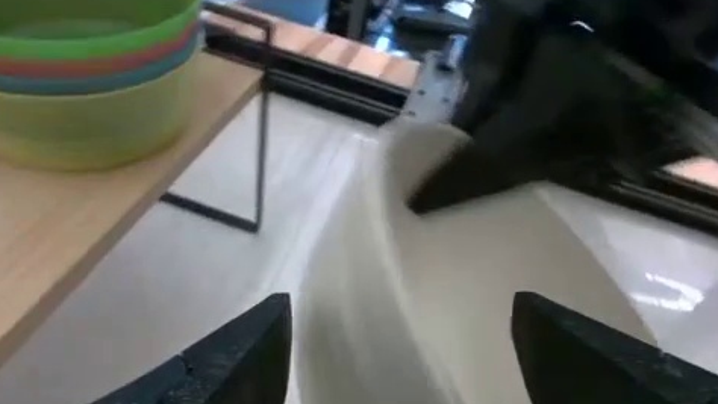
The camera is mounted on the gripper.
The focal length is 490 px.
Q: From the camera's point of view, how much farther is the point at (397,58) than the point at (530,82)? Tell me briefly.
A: Something like 53.8 cm.
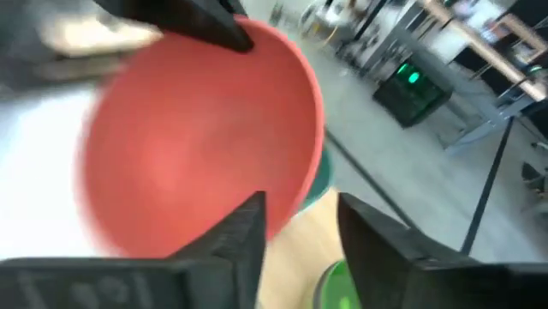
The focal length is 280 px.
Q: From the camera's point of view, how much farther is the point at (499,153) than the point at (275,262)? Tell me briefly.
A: Something like 286.5 cm.
